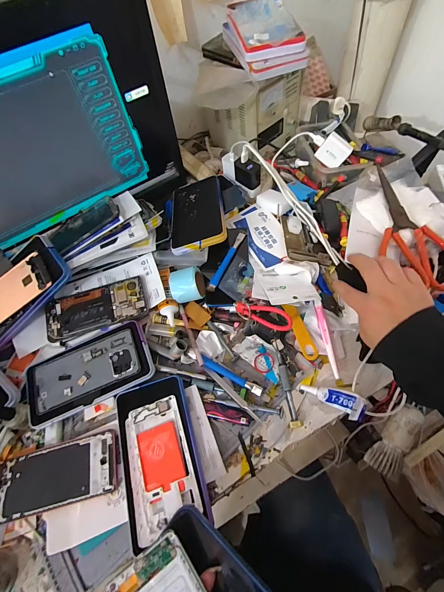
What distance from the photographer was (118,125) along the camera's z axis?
42.2 cm

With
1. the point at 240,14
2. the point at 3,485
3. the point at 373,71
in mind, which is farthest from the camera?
the point at 373,71

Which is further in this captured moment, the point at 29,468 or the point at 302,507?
the point at 302,507

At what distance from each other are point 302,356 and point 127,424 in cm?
26.9

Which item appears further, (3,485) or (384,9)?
(384,9)

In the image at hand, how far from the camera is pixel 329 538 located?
510 mm

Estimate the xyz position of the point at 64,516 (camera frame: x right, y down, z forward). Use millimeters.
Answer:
(-201, 280, 344)

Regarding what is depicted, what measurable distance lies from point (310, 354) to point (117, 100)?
1.552 ft

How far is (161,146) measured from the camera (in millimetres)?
485

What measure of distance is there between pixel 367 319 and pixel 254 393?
18.0 cm

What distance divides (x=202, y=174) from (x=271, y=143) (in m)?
0.17

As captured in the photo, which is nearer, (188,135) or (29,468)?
(29,468)

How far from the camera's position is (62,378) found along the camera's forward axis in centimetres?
41.0

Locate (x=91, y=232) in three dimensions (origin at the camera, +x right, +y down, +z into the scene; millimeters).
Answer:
(-220, -107, 455)

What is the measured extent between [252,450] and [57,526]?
0.26m

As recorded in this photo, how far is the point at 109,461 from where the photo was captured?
0.36m

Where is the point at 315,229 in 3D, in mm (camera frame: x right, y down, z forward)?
(167, -119, 482)

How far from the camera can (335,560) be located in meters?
0.49

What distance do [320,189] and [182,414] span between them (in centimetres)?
49.4

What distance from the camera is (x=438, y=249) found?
41.3 centimetres

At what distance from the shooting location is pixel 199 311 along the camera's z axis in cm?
44.8

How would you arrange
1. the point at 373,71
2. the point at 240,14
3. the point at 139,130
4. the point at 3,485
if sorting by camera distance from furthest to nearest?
the point at 373,71 → the point at 240,14 → the point at 139,130 → the point at 3,485

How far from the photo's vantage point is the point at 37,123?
566 millimetres
